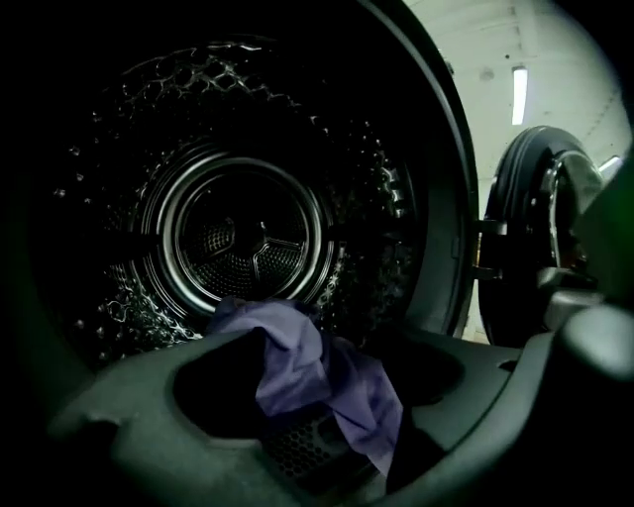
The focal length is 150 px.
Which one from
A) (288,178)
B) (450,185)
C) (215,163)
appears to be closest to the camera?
(450,185)

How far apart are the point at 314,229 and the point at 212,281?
371 millimetres

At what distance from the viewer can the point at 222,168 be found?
0.340m

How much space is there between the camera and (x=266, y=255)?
1.503ft

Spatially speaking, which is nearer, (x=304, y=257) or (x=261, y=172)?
(x=261, y=172)

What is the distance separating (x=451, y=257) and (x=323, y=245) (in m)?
0.404

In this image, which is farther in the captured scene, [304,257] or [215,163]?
[304,257]

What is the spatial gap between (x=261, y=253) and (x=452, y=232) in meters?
0.463

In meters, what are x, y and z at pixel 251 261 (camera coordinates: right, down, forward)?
(-0.212, 0.025, 0.435)

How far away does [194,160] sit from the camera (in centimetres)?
27.3

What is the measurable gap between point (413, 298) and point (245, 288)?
445 mm

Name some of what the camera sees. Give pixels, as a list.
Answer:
- purple garment (298, 361)

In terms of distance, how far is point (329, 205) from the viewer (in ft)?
1.660

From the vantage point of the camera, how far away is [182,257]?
0.330 m

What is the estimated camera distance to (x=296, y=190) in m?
0.476

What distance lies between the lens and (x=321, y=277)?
1.742 feet

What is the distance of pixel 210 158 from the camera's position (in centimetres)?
30.1

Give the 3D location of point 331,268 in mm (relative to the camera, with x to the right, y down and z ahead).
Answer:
(41, 54, 538)
